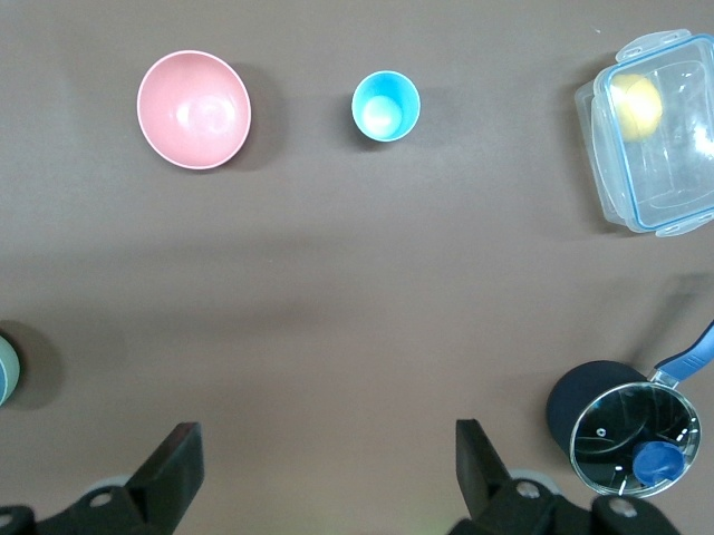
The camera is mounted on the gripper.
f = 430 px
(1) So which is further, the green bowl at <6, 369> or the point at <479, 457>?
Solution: The green bowl at <6, 369> is farther.
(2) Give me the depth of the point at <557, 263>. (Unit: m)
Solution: Maybe 0.600 metres.
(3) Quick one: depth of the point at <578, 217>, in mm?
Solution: I'd estimate 587 millimetres.
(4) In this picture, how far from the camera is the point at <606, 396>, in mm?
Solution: Close to 555 millimetres.
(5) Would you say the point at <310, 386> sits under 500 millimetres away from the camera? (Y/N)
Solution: N
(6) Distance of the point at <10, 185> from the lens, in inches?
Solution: Maybe 22.6 inches.
